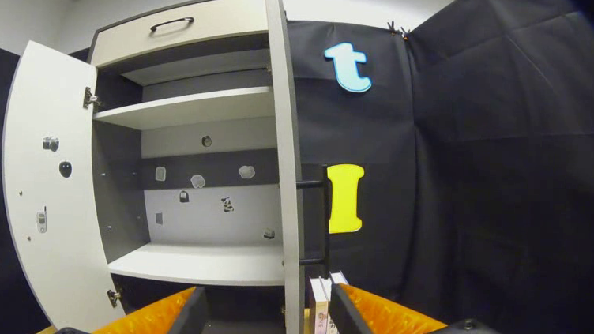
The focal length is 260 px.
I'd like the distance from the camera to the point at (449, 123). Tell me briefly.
The depth of the point at (449, 123) is 844 mm.
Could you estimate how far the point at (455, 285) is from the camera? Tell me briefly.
Looking through the camera, the point at (455, 285) is about 736 mm away.
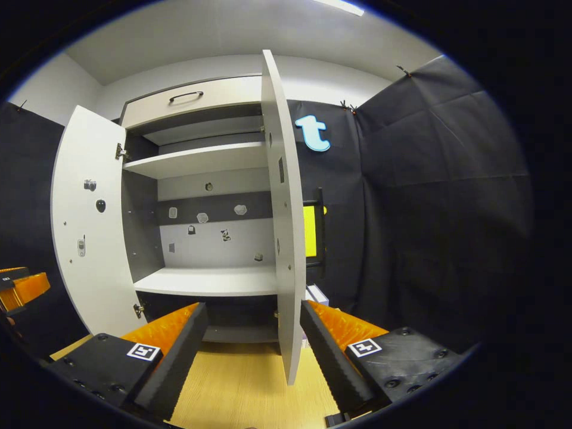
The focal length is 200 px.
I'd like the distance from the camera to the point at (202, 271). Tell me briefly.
The depth of the point at (202, 271) is 628 mm.
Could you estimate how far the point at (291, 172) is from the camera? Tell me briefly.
Looking through the camera, the point at (291, 172) is about 223 mm away.
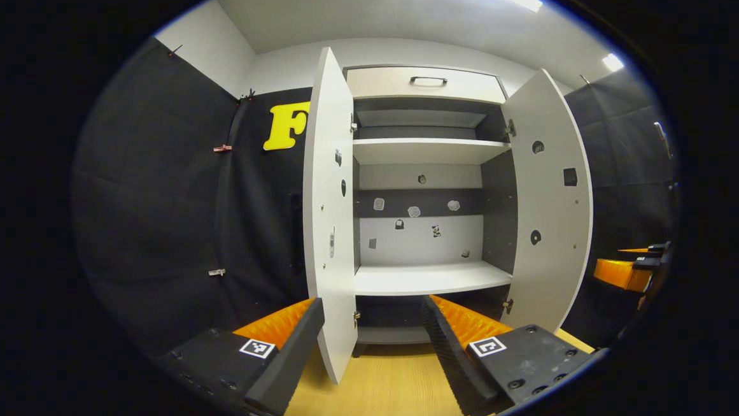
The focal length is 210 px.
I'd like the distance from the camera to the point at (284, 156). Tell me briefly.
The depth of the point at (284, 156) is 802 mm.
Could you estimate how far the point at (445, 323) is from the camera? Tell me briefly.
Looking through the camera, the point at (445, 323) is about 97 mm away.
